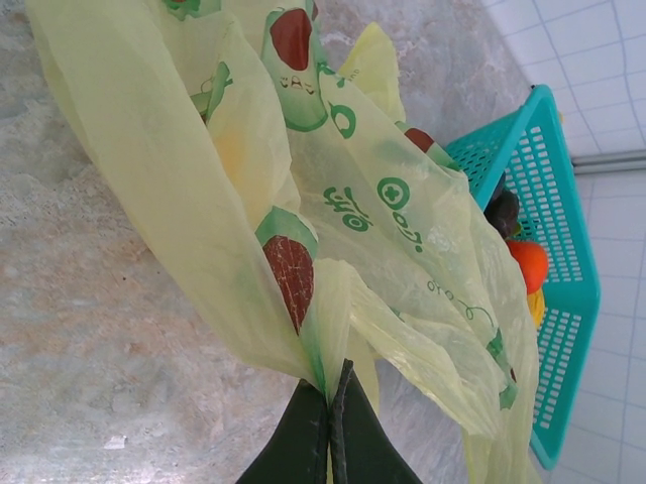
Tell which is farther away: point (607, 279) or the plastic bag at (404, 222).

The more distant is point (607, 279).

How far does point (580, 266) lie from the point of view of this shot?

Close to 51.7cm.

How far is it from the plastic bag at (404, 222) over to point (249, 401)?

Close to 19.2cm.

